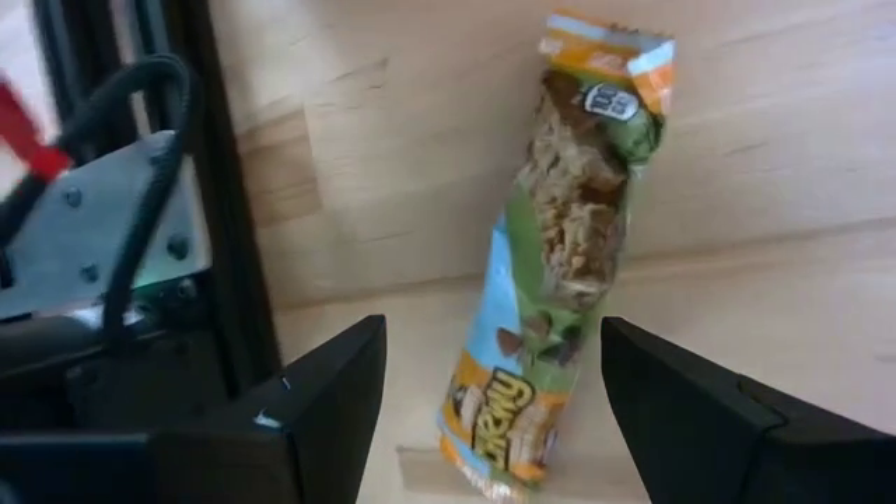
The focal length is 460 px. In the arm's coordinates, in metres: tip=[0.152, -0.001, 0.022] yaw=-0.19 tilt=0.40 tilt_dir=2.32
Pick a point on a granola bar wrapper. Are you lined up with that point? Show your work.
Granola bar wrapper: at (562, 228)
Spot straight below the gripper: (505, 321)
Error right in the picture ≈ 0.015 m
Error up in the picture ≈ 0.025 m
Picture right, in the arm's axes = (cos(yaw), sin(yaw)) = (cos(-0.19), sin(-0.19)) = (0.982, -0.189)
Picture up, in the arm's axes = (-sin(yaw), cos(yaw)) = (0.189, 0.982)
Move = error right · picture right + error up · picture up = 0.015 · (0.982, -0.189) + 0.025 · (0.189, 0.982) = (0.019, 0.022) m
New position = tip + move = (0.152, -0.001) + (0.019, 0.022) = (0.171, 0.021) m
Length of the move = √(0.019² + 0.022²) = 0.029 m
Lined up (within 0.02 m)? 0.029 ≥ 0.02, so no
